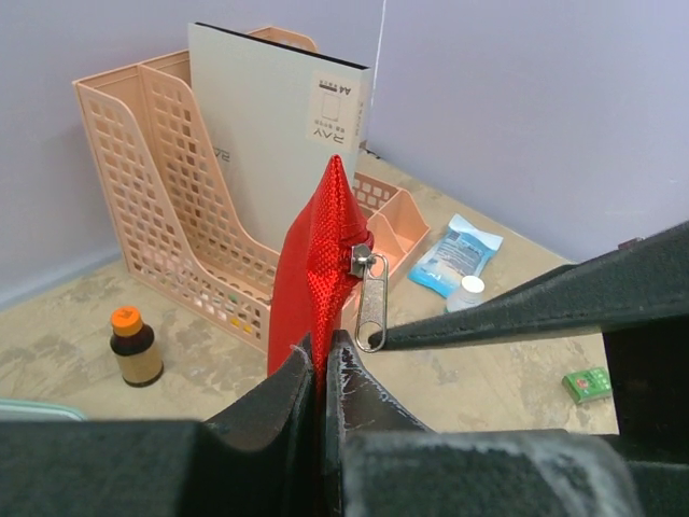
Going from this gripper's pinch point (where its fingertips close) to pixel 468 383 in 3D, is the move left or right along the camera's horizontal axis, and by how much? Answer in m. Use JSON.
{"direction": "right", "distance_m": 0.160}

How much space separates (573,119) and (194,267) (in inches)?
24.12

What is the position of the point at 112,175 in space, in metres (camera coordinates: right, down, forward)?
(-0.271, -0.097, 0.543)

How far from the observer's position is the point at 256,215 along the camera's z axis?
0.65 meters

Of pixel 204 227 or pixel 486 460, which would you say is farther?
pixel 204 227

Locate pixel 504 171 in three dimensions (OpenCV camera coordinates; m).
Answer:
(0.295, -0.159, 0.847)

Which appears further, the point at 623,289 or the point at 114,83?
the point at 114,83

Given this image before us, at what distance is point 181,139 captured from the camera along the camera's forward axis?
1.849 ft

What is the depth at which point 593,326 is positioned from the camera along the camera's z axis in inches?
3.89

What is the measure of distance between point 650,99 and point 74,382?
2.726 feet

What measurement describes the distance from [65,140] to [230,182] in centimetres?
20.3

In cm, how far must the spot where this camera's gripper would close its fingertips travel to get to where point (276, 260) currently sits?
45.6

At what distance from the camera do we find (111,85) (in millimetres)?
517

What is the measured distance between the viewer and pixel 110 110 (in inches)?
18.73

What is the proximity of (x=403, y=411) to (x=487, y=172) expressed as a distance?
2.790ft

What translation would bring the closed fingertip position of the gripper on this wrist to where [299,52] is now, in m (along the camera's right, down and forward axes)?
(-0.044, -0.250, 0.356)

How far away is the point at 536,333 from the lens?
105mm

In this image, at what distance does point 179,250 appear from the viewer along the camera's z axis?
0.56 m

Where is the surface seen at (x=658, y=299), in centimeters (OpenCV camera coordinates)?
(6.3, 0.8, 9.0)

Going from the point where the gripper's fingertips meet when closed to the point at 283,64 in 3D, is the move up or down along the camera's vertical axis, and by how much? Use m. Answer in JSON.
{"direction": "up", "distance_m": 0.242}

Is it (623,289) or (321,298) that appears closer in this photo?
(623,289)

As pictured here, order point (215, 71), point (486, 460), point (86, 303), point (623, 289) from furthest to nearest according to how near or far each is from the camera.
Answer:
1. point (86, 303)
2. point (215, 71)
3. point (623, 289)
4. point (486, 460)

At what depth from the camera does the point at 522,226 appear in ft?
2.85

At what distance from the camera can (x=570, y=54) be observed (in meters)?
0.69

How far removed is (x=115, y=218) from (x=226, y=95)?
21.0cm

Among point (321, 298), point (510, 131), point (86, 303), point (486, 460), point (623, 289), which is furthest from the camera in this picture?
point (510, 131)

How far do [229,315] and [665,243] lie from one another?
0.53 meters
